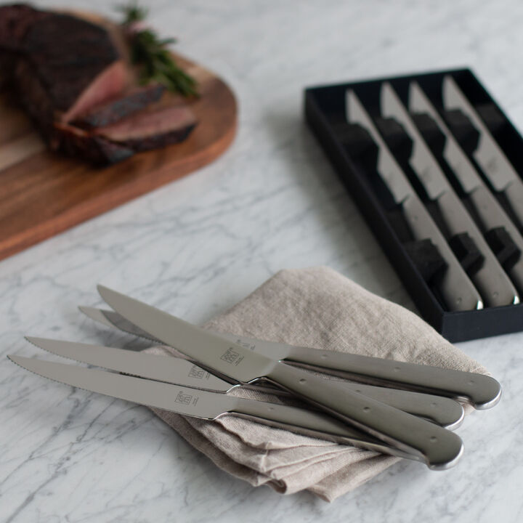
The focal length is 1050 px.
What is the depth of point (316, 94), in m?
0.740
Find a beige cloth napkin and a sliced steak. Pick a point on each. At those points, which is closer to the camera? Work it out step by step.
Beige cloth napkin: at (321, 328), depth ~ 56.1 cm
Sliced steak: at (126, 134), depth ~ 69.4 cm
Compare the depths: 56.1 < 69.4
Closer to the camera: beige cloth napkin
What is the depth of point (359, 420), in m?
0.491
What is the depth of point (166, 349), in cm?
55.1
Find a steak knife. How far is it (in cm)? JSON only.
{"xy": [211, 383], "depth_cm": 52.1}
